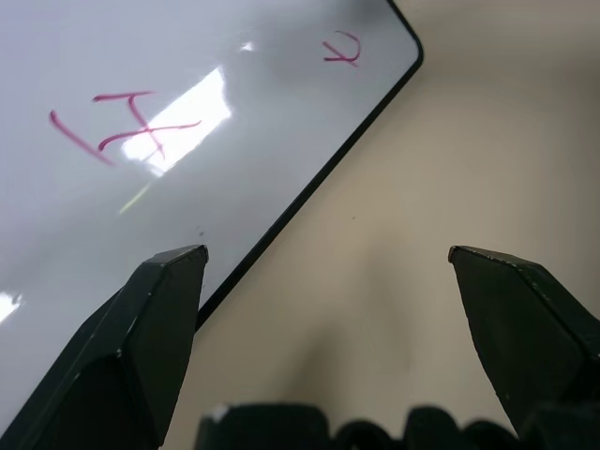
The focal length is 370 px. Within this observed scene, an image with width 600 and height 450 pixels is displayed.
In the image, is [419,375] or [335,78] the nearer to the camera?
[419,375]

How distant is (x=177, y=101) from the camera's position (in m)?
0.149

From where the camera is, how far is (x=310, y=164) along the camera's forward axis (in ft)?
0.590

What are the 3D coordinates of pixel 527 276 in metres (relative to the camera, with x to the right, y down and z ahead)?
(0.045, 0.010, 0.073)

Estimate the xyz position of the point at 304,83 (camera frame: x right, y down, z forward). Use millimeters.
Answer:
(2, -71, 182)

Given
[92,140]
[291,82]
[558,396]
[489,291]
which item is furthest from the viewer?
[291,82]

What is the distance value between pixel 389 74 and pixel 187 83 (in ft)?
0.395

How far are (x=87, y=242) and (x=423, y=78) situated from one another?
20.6 cm

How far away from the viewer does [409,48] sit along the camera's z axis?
22.5 cm

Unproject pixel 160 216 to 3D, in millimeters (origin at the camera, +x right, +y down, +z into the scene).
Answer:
(-53, -4, 142)

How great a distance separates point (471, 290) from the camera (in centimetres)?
9.3

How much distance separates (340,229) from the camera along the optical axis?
0.568ft

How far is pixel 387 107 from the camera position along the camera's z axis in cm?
21.5

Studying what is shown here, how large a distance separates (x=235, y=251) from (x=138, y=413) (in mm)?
94

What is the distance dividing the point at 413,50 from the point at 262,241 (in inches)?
6.24

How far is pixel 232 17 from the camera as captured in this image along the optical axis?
0.165m

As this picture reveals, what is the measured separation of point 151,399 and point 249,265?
0.093 m

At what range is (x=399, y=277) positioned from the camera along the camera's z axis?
0.158 metres

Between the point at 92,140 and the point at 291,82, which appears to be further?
the point at 291,82

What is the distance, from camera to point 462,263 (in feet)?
0.323

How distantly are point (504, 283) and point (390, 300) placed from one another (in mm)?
77

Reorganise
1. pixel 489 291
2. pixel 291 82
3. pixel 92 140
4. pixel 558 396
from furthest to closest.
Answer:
1. pixel 291 82
2. pixel 92 140
3. pixel 489 291
4. pixel 558 396

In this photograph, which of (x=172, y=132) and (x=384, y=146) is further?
(x=384, y=146)
